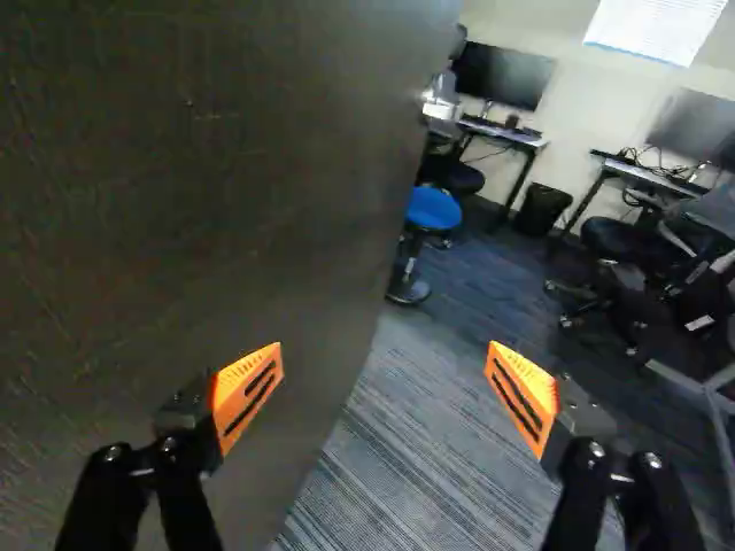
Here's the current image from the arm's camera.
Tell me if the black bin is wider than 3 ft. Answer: nope
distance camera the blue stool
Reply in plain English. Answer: Its depth is about 4.1 ft.
